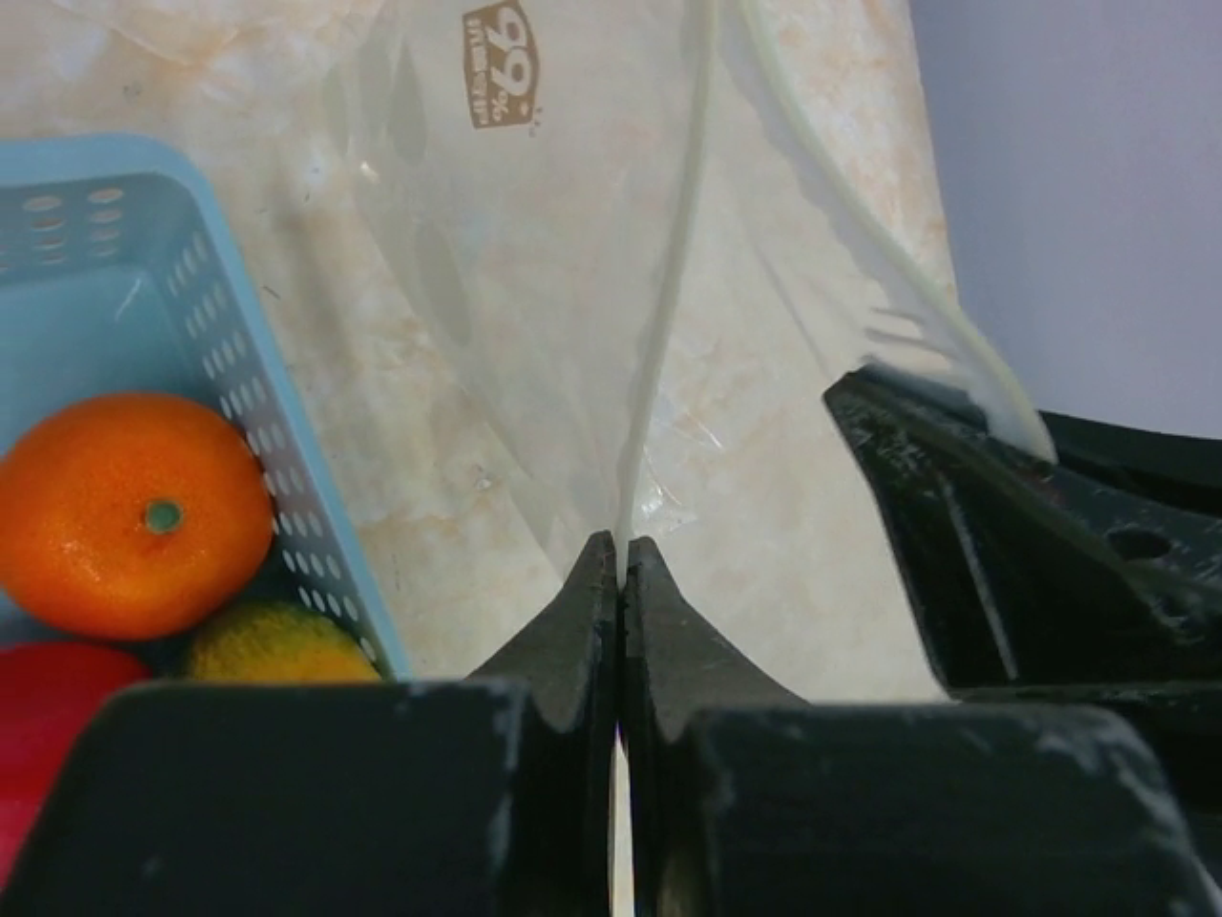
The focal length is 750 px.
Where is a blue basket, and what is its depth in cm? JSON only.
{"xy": [125, 285], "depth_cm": 26.3}
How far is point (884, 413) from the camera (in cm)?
17.1
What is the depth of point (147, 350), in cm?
26.6
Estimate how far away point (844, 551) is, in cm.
50.2
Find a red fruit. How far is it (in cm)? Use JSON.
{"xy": [52, 682], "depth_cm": 19.9}
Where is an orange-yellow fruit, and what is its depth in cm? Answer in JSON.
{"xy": [134, 497], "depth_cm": 21.3}
